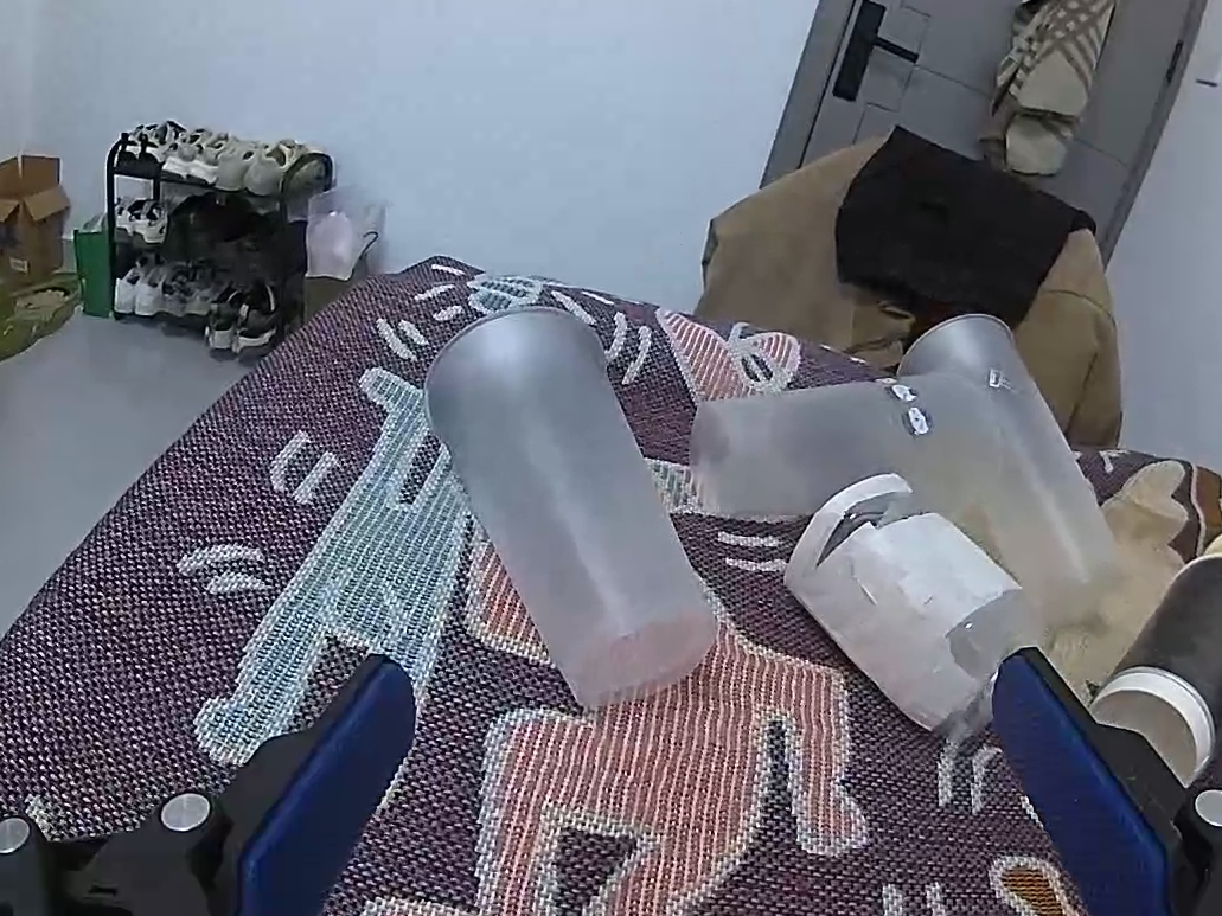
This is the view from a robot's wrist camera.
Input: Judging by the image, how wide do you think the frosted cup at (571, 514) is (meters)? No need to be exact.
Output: 0.07 m.
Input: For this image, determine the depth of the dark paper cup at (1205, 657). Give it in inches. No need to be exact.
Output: 10 in.
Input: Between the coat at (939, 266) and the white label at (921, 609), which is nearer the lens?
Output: The white label.
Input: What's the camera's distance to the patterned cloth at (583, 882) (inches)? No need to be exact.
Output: 8 in.
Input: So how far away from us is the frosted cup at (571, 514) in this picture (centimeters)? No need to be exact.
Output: 25 cm.
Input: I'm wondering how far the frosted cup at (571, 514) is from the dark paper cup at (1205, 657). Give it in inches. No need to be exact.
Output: 11 in.
